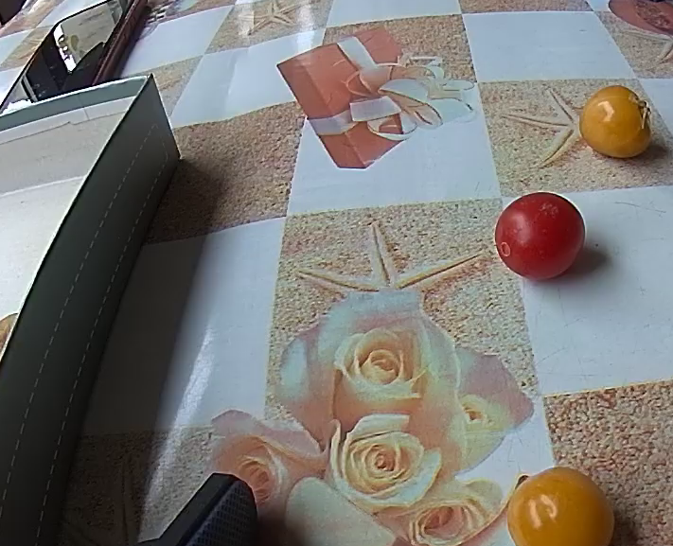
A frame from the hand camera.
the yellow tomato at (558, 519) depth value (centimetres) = 8.8
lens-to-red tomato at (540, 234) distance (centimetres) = 13.2
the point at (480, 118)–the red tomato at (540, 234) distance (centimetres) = 7.6
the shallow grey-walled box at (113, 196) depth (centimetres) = 16.6
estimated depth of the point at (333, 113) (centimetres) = 21.2
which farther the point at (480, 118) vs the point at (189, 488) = point at (480, 118)
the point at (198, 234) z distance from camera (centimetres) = 18.3
